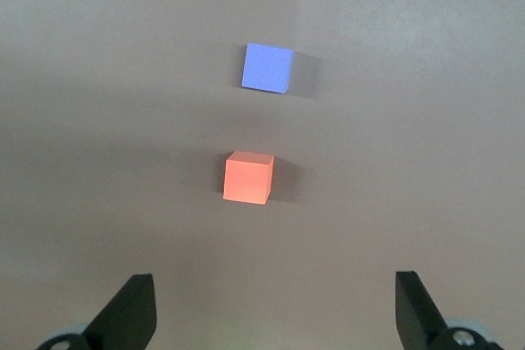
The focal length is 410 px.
- How do I reposition the tool tip sideways and up or down so it's aimed at the sky-blue cube seen at x=268, y=65?
[1] 32 mm to the left, then 103 mm up
[2] 32 mm to the right, then 103 mm down
[3] 32 mm to the right, then 103 mm up
[4] 32 mm to the left, then 103 mm down
- [1]
- State whether the orange block seen at x=247, y=168 appears left or right of the gripper.
[1] right
[2] left
- [2]
- camera to the sky-blue cube seen at x=268, y=65 distance pls
[1] 561 mm
[2] 282 mm
- [1]
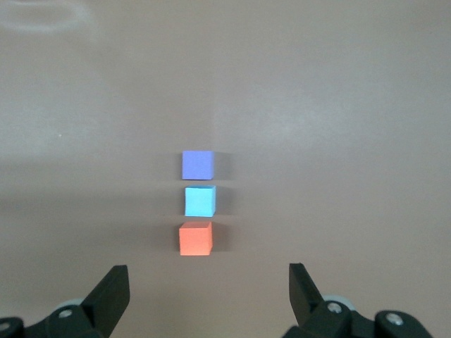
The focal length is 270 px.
- State whether the orange block seen at x=194, y=234 appears left or right of the gripper.
[1] right
[2] left
- [2]
- camera to the orange block seen at x=194, y=234 distance pls
[1] 589 mm
[2] 157 mm
[3] 304 mm
[4] 1142 mm
- [1]
